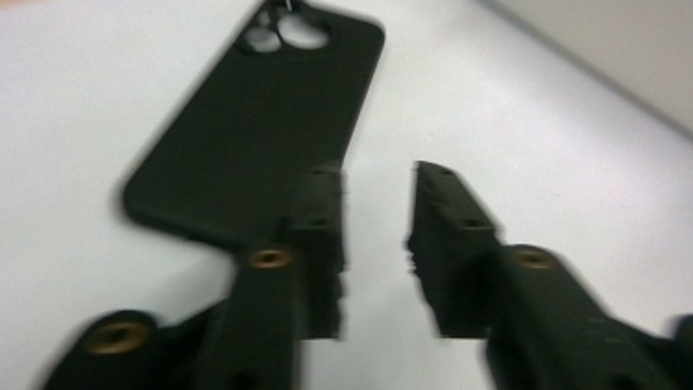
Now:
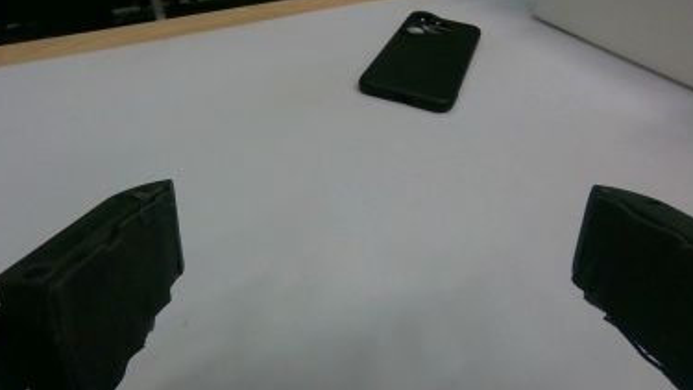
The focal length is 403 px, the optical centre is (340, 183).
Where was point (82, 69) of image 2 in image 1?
out of view
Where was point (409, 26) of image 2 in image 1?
[254, 30]
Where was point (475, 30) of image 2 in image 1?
[376, 33]
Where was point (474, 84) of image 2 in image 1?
[361, 170]
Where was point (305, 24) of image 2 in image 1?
[57, 21]
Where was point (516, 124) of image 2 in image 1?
hidden
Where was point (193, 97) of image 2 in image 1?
out of view
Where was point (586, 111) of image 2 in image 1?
[560, 230]
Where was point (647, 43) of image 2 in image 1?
[653, 66]
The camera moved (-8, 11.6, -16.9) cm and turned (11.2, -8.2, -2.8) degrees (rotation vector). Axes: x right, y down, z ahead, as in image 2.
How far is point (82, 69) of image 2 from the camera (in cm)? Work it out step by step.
In image 1: out of view, so can't triangulate
Depth by eye ≈ 33.2 cm
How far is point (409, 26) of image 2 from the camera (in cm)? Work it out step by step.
In image 1: (254, 30)
Lens distortion: small
Without the rotation = (254, 30) rotated by (-11.2, 8.2, 2.8) degrees = (321, 115)
Shift in y = 115 - 26 = 89 px
Pixels from centre = 115 - 183 = -68 px
Depth = (focal length × move down - pixels from centre × move ahead) / shift = (403 × 11.6 - (-68) × (-16.9)) / 89 = (4674.8 - 1149.2) / 89 = 3525.6 / 89 = 39.6 cm
